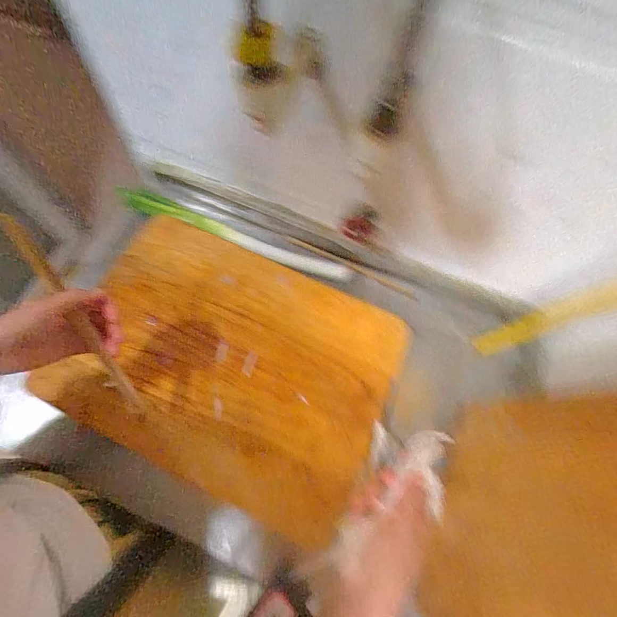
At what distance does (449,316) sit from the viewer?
1.822 feet

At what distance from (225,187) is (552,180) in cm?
45.4

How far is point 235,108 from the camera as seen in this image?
1.335ft

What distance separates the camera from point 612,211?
1.343 ft

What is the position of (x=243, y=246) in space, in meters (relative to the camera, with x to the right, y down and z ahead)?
(-0.104, -0.100, 0.566)

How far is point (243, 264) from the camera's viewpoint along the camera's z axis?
21.20 inches

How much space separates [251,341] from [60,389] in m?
0.251

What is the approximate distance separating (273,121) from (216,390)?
337mm

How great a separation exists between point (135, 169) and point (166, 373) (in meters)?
0.402

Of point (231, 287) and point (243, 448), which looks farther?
point (231, 287)

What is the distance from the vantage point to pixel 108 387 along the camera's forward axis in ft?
1.502

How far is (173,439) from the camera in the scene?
1.459 feet

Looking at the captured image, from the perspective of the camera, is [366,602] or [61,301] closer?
[366,602]

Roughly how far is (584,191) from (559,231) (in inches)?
2.05

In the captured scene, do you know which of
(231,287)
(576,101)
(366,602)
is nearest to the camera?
(366,602)

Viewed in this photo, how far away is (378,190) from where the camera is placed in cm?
45.7

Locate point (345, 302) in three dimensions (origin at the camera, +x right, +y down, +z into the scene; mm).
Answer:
(54, -9, 518)

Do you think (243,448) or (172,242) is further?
(172,242)

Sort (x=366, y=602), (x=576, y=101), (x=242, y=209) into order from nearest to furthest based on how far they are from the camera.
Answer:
(x=366, y=602) < (x=576, y=101) < (x=242, y=209)

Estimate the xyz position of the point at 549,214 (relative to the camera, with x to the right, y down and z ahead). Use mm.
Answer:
(297, -116, 434)

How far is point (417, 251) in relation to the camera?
531 mm

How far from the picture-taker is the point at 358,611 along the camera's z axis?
26.7 centimetres

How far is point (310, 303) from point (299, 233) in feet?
0.461
